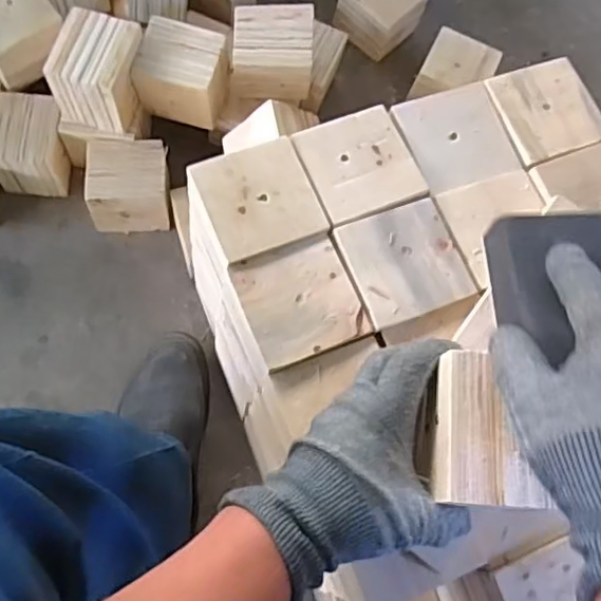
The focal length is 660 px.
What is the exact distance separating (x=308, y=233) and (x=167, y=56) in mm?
344

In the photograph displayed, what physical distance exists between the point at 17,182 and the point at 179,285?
25.4 centimetres

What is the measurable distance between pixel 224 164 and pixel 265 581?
1.075ft

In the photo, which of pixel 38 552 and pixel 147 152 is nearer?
pixel 38 552

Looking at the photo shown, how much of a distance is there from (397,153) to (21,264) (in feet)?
1.700

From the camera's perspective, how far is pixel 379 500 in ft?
1.260

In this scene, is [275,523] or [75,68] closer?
[275,523]

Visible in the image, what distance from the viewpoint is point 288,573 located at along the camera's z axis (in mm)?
352

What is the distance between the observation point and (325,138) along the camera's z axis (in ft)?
1.847

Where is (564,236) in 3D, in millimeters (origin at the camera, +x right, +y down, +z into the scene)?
(158, -39, 399)

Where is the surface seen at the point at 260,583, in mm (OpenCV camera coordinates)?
(-21, 144, 335)

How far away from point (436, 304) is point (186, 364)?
12.99 inches

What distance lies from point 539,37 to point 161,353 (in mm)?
748

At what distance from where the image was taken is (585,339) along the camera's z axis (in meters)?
0.334

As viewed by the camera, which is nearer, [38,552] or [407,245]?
[38,552]

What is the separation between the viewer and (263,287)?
0.514m

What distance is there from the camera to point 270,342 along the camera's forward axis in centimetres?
49.9

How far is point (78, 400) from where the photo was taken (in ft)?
2.540

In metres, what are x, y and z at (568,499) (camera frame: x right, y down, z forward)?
(0.124, 0.092, 0.309)

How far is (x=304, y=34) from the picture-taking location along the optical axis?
756 mm

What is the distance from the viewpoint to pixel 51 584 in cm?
34.4

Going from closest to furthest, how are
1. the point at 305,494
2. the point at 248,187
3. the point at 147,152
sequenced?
the point at 305,494
the point at 248,187
the point at 147,152

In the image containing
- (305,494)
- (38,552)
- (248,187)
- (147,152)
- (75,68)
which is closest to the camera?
(38,552)
